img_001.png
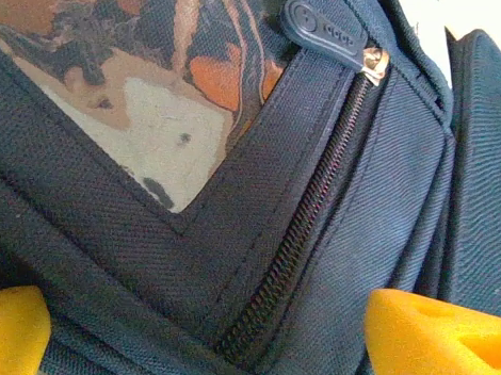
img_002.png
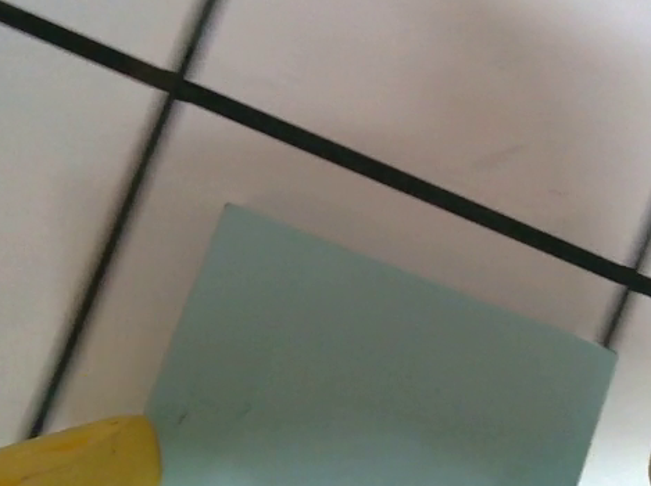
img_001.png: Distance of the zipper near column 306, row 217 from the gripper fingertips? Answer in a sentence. From the end effector fingertips to the zipper near column 306, row 217 it is 5 cm.
